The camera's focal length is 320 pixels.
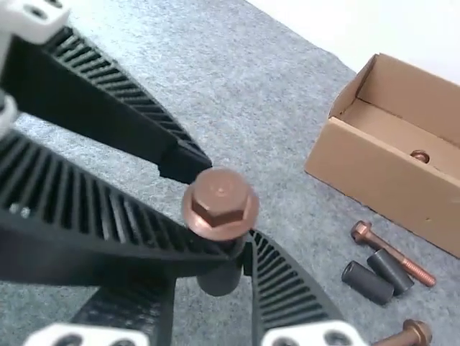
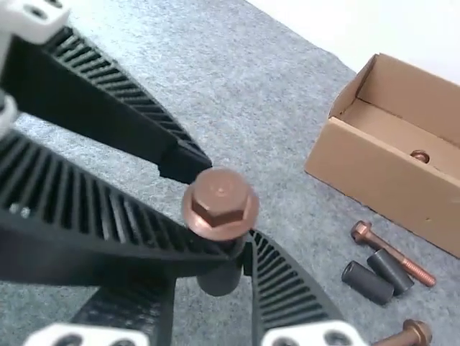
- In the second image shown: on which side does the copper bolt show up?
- right
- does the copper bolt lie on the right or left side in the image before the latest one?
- right
